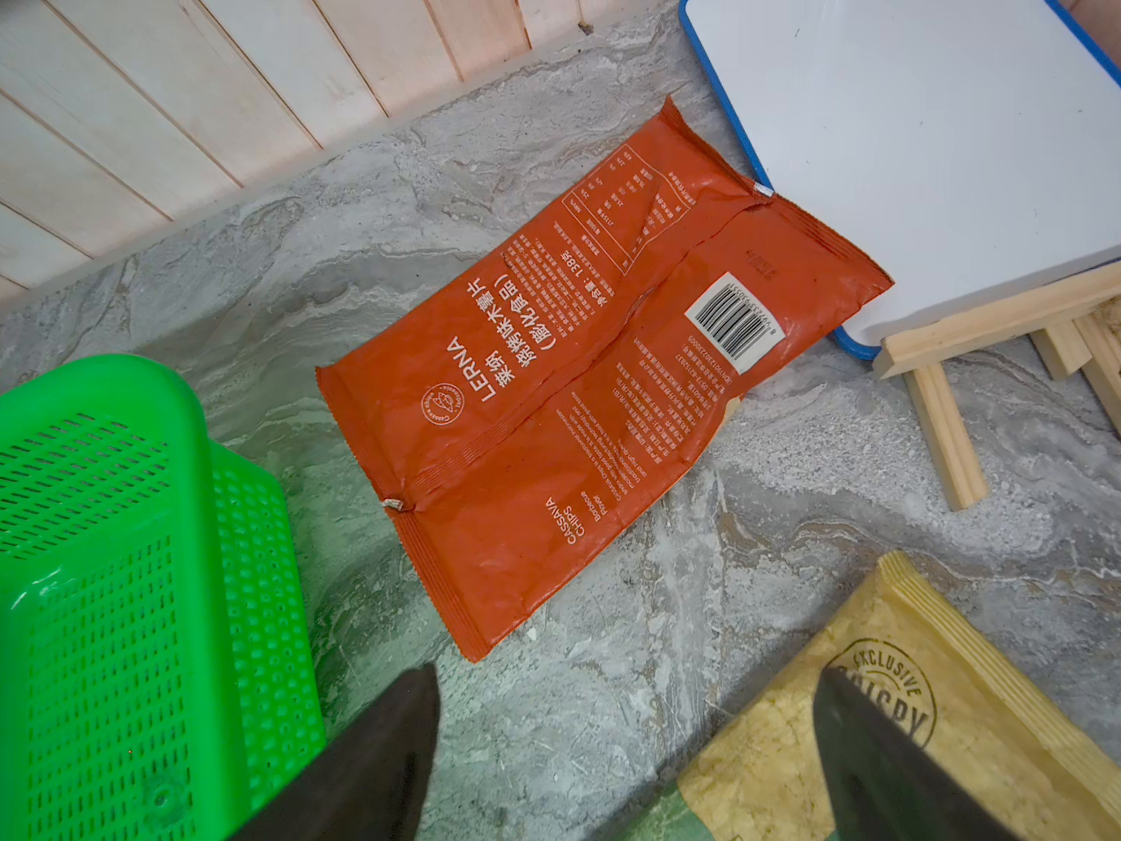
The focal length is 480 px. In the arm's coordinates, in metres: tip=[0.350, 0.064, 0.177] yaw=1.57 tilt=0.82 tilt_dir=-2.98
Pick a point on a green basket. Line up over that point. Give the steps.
Green basket: at (147, 706)
Going straight down, the gripper lands at: (682, 636)
Gap right in the image ≈ -0.296 m
Gap up in the image ≈ -0.037 m
Image right, in the arm's axes = (cos(yaw), sin(yaw)) = (cos(1.57), sin(1.57)) = (0.001, 1.000)
Image up, in the arm's axes = (-sin(yaw), cos(yaw)) = (-1.000, 0.001)
Move = gap right · image right + gap up · image up = -0.296 · (0.001, 1.000) + (-0.037) · (-1.000, 0.001) = (0.037, -0.296) m
New position = tip + move = (0.350, 0.064) + (0.037, -0.296) = (0.387, -0.232) m
Distance to move = √(0.037² + (-0.296)²) = 0.298 m
Lined up already (within 0.02 m)? 0.298 ≥ 0.02, so no
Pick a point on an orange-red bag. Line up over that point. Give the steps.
Orange-red bag: at (526, 410)
Going straight down, the gripper lands at: (682, 636)
Gap right in the image ≈ -0.089 m
Gap up in the image ≈ 0.118 m
Image right, in the arm's axes = (cos(yaw), sin(yaw)) = (cos(1.57), sin(1.57)) = (0.001, 1.000)
Image up, in the arm's axes = (-sin(yaw), cos(yaw)) = (-1.000, 0.001)
Move = gap right · image right + gap up · image up = -0.089 · (0.001, 1.000) + 0.118 · (-1.000, 0.001) = (-0.118, -0.089) m
New position = tip + move = (0.350, 0.064) + (-0.118, -0.089) = (0.232, -0.025) m
Distance to move = √((-0.118)² + (-0.089)²) = 0.148 m
Lined up already (within 0.02 m)? 0.148 ≥ 0.02, so no
